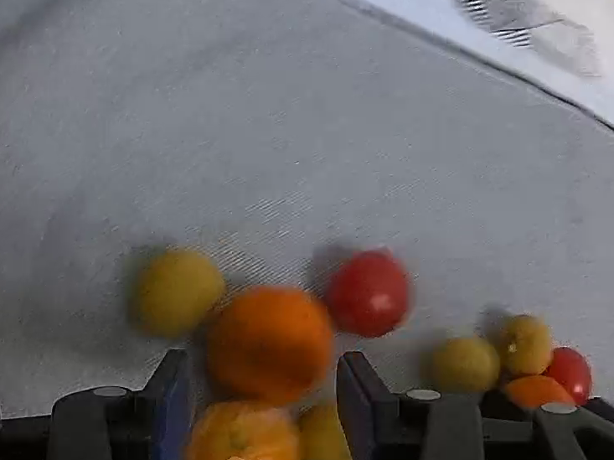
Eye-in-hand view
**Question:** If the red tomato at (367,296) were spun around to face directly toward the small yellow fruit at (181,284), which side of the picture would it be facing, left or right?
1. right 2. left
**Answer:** 2. left

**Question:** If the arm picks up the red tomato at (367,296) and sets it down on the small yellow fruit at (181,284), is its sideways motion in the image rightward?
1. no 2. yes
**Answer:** 1. no

